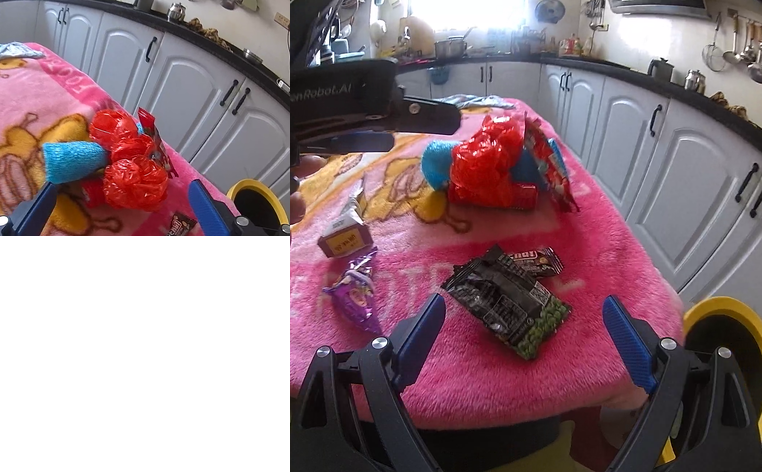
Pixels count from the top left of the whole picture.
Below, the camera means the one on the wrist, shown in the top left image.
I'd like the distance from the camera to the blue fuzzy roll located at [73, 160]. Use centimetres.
15.9 cm
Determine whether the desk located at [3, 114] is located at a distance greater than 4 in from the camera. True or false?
True
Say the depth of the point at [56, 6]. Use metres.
1.059 m
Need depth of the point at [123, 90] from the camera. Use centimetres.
98.1 cm
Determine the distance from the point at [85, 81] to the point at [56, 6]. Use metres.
1.152 m
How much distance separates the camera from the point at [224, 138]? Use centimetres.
73.8 cm
